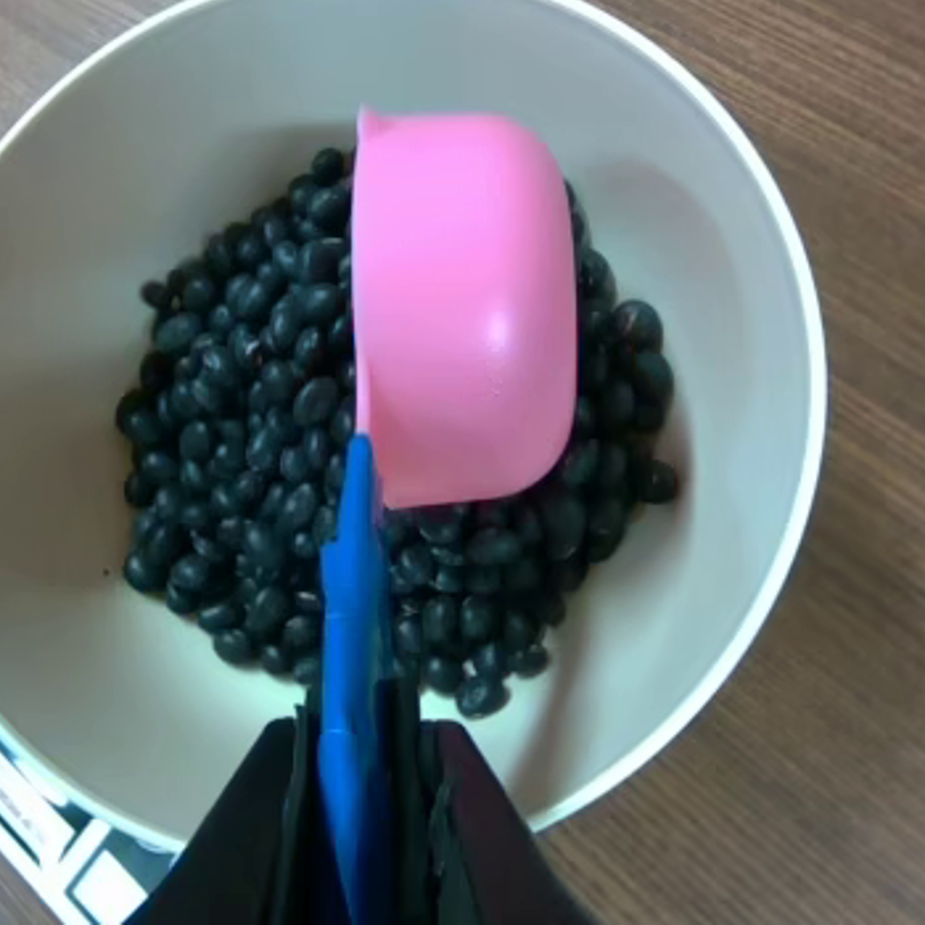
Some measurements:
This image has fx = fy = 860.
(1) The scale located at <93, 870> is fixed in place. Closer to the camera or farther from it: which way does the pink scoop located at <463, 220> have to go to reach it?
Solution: farther
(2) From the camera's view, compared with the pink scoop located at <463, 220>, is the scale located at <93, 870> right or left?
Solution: left
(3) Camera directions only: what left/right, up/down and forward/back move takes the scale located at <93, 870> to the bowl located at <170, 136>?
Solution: 0.027 m to the right; 0.181 m up; 0.030 m back
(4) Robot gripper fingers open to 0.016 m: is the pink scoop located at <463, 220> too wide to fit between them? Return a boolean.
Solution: true
